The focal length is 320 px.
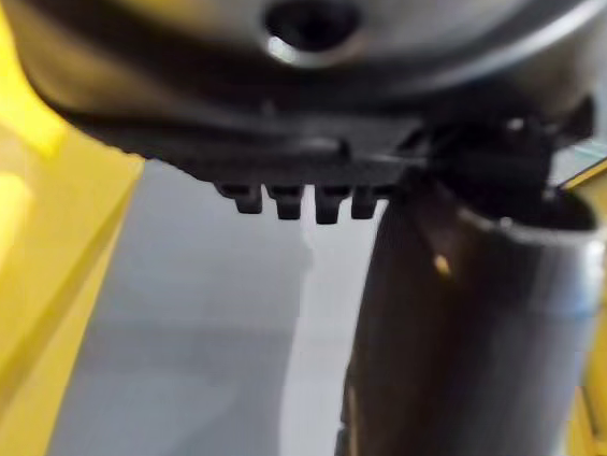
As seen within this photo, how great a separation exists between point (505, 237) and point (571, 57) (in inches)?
0.96

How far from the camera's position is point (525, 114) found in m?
0.04

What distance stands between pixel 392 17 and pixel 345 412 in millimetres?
71

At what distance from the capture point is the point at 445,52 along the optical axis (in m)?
0.04

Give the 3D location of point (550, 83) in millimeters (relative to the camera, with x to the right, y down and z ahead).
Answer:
(32, -19, 42)

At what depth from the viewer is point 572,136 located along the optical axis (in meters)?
0.05

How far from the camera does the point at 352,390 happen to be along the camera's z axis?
0.208 feet

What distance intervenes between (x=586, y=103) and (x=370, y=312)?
0.05 meters

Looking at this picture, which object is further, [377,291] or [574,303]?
[377,291]

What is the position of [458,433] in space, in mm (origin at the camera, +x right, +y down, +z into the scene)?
(23, 31, 45)

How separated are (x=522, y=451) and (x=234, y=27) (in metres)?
0.07

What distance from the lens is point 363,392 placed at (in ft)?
0.20

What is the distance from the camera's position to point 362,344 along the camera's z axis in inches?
2.48

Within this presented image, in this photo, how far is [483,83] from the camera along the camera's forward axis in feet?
0.14

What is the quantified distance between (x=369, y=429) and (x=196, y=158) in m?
0.06

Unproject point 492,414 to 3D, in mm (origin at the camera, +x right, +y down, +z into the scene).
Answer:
(27, 27, 43)

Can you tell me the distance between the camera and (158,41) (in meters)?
0.04

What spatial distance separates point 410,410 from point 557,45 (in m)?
0.06

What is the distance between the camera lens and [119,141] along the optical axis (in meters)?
0.05
